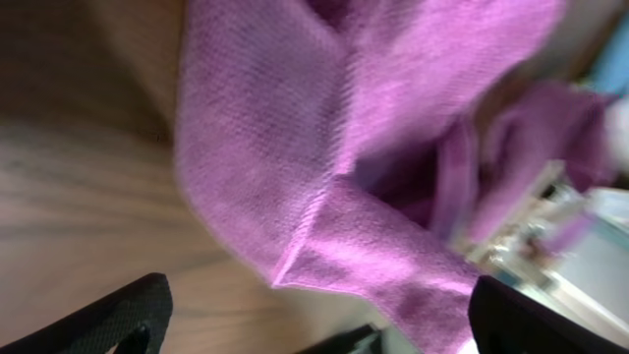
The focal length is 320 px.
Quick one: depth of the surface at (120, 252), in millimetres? 136 millimetres
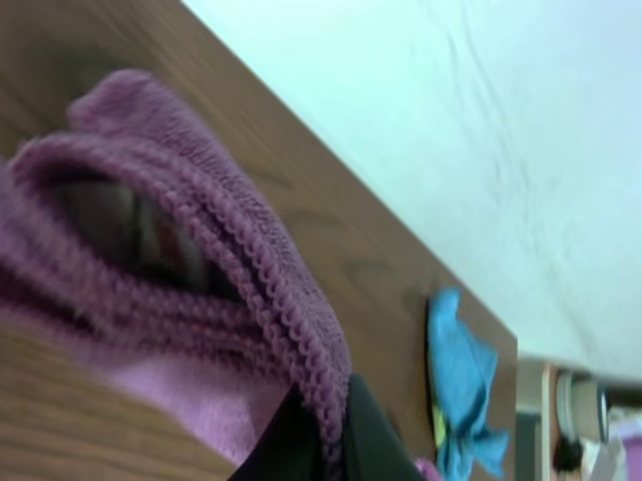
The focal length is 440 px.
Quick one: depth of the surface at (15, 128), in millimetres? 229 millimetres
